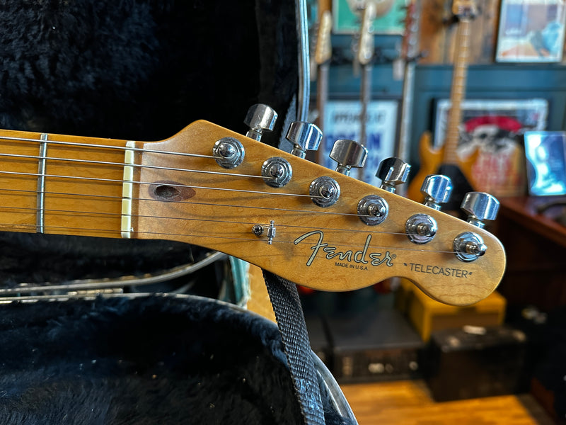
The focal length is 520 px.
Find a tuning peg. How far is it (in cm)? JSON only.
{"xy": [480, 207], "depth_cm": 23.2}
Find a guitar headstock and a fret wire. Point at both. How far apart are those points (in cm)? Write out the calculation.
Guitar headstock: at (301, 217), depth ≈ 23.3 cm
Fret wire: at (41, 183), depth ≈ 23.1 cm
Difference across the image ≈ 11.7 cm
Depth difference = 23.3 - 23.1 = 0.2 cm
Total distance = √(difference across the image² + depth difference²) = √(11.7² + 0.2²) = 11.7 cm
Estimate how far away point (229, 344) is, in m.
0.269
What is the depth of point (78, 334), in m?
0.282
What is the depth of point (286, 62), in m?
0.265
